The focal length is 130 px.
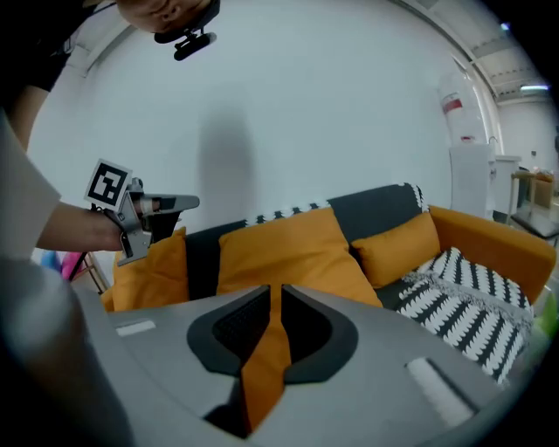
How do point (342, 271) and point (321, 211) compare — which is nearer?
point (342, 271)

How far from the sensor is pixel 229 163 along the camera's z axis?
44.7 cm

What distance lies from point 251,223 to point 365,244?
0.39 metres

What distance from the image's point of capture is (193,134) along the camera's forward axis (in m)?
0.41

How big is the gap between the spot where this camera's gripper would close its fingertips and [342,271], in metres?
0.21

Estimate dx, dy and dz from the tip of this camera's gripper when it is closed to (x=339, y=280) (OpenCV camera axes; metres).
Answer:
(0.129, 0.069, 0.139)

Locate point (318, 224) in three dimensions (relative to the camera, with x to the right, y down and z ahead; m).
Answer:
(0.103, 0.009, 0.345)

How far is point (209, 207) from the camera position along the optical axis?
1.576 feet

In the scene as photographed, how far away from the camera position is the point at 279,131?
42.7 cm

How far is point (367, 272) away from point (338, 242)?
0.17 m

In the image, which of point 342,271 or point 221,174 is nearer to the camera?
point 342,271

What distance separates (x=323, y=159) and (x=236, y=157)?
326 mm

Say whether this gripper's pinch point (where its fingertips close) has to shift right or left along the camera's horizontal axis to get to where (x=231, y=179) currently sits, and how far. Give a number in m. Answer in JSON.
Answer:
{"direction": "left", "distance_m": 0.172}

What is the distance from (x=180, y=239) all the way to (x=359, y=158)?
74.6 centimetres

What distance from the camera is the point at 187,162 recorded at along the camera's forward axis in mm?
437

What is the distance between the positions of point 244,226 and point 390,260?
0.50m

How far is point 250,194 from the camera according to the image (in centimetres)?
47.6

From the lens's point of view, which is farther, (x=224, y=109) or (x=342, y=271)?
(x=224, y=109)

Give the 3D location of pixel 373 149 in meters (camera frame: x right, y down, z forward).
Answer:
(0.397, -0.306, 0.450)

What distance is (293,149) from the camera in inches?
17.54

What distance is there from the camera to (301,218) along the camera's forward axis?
1.191ft

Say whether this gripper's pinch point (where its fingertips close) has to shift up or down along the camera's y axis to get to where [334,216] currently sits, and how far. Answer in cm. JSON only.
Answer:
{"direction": "up", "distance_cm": 6.7}

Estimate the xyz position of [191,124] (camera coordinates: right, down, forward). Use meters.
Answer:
(-0.356, -0.393, 0.401)

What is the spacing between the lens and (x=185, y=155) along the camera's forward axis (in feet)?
1.41

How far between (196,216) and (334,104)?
28.62 inches
